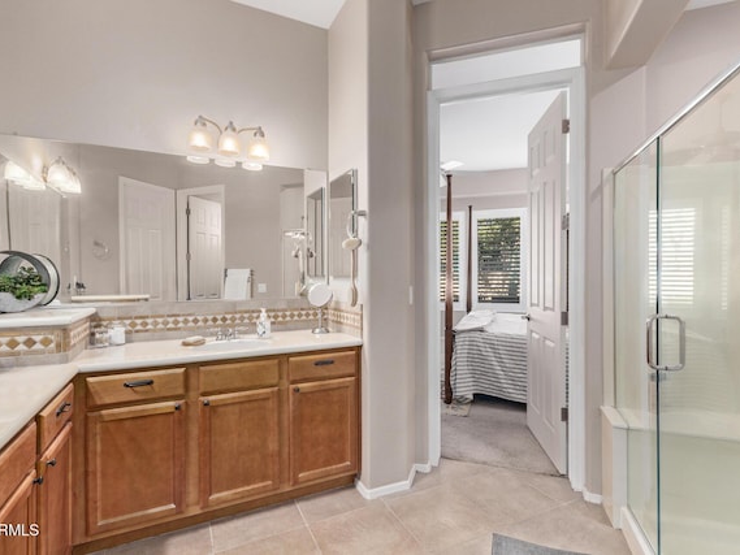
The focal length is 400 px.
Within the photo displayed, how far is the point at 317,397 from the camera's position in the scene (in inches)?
89.2

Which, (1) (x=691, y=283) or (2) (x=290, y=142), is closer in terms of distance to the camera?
(1) (x=691, y=283)

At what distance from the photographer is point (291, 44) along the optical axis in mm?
2758

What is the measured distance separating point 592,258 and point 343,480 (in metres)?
1.96

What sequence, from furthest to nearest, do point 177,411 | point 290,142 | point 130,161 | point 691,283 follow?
1. point 290,142
2. point 130,161
3. point 177,411
4. point 691,283

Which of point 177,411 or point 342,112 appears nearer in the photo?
point 177,411

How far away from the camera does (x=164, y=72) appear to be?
2405 mm

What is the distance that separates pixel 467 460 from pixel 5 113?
11.2 ft

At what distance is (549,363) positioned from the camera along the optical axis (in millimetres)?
2738

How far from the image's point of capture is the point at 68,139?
2190mm

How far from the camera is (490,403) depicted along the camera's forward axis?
3.96 m

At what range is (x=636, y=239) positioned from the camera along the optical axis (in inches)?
77.3

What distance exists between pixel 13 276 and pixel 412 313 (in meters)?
2.16

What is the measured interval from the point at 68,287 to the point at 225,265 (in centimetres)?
85

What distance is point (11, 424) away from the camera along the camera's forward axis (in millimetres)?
1098

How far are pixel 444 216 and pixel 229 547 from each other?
18.3 ft

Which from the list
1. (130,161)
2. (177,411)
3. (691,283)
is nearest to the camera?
(691,283)

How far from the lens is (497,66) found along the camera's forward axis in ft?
10.5

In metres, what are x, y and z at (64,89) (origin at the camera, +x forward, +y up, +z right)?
(2.18, 1.05, -1.70)

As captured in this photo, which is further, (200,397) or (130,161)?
(130,161)

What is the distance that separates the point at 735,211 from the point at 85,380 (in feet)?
8.61

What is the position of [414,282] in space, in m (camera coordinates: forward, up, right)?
(2.61, -0.03, 0.29)

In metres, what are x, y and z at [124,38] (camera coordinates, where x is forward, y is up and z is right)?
(2.30, 1.40, -1.44)
